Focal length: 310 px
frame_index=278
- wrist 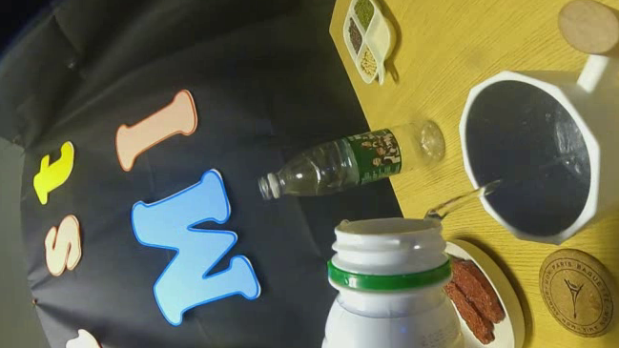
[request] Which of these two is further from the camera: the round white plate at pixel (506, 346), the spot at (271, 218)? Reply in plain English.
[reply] The farther one is the spot at (271, 218).
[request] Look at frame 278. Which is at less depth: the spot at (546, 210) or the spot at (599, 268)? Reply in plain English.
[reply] Looks like the spot at (546, 210).
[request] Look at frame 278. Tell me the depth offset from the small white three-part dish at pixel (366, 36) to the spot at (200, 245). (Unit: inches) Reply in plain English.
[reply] About 9.3 inches.
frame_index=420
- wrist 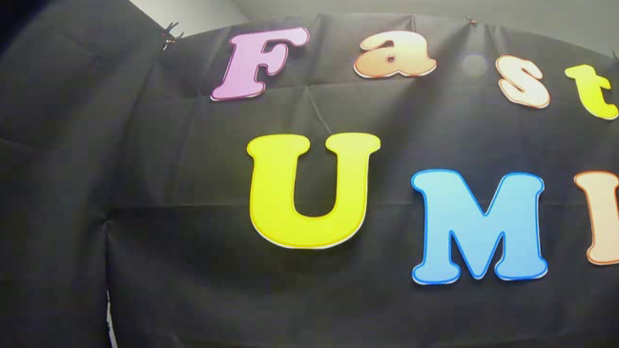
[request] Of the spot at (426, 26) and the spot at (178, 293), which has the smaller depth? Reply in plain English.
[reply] It's the spot at (178, 293).
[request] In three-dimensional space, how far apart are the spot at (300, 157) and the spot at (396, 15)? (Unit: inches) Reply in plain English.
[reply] My estimate is 27.2 inches.
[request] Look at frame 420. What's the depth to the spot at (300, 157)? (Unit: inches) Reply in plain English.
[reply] The camera is 30.1 inches from the spot at (300, 157).
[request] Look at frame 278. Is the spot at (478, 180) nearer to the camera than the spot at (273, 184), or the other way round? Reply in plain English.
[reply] The spot at (478, 180), it seems.
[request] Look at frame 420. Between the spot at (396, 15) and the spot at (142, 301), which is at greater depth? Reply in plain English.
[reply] The spot at (396, 15) is deeper.
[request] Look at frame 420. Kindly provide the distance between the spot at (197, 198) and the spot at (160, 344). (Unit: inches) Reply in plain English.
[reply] I get 17.6 inches.
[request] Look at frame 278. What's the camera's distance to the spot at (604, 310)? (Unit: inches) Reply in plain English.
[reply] Roughly 5.4 inches from the viewpoint.
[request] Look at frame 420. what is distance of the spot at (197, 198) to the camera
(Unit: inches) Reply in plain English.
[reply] Looks like 30.0 inches.
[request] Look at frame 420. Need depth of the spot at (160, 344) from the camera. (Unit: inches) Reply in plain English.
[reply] I'd say 25.5 inches.
